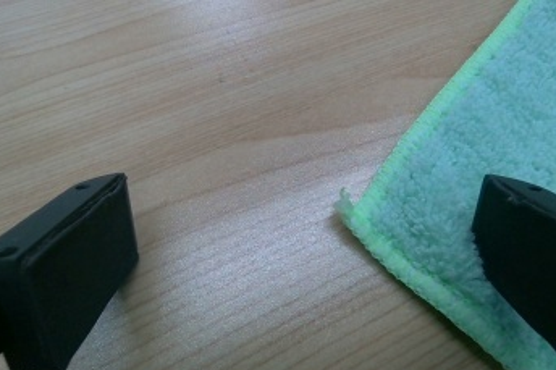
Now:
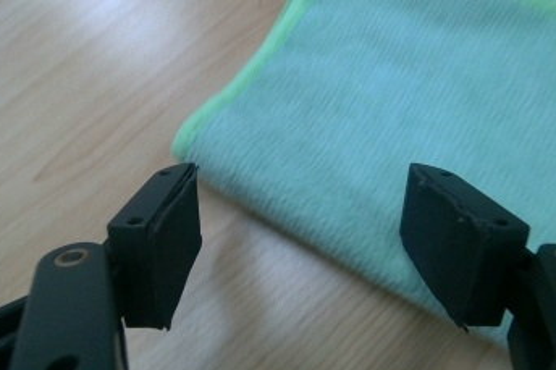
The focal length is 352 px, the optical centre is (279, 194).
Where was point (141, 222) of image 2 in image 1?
on the gripper
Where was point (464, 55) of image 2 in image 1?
out of view
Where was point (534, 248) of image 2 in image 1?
out of view
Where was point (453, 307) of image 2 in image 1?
on the gripper
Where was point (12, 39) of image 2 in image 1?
out of view
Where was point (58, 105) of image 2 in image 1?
out of view
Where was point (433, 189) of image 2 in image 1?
on the gripper
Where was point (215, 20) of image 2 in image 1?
out of view
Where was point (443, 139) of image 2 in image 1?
out of view
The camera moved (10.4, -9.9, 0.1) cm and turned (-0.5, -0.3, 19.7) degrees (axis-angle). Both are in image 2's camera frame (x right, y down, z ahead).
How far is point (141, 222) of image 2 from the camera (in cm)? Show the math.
Match in image 1: it moves with the camera, so can't triangulate
Depth by eye: about 7.2 cm
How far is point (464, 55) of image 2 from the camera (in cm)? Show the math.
Match in image 1: out of view, so can't triangulate
Depth by eye: about 13.0 cm
